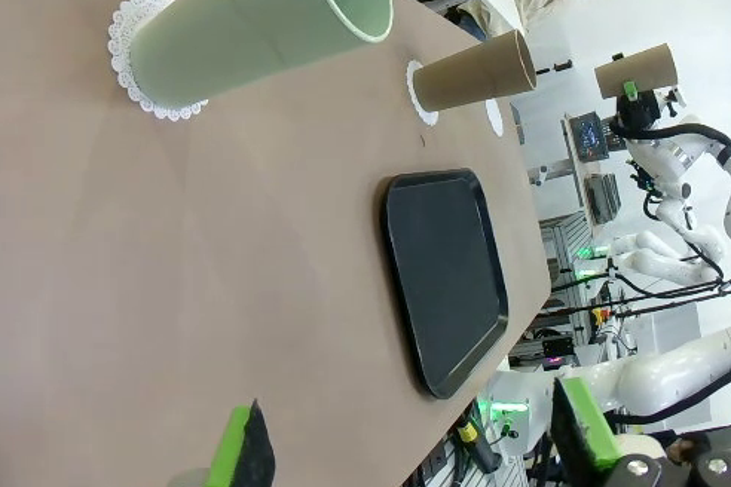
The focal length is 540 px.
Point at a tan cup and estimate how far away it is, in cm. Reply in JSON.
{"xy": [495, 69], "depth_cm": 70.0}
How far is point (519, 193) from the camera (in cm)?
115.8
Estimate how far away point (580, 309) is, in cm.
247.0
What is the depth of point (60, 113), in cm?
25.5
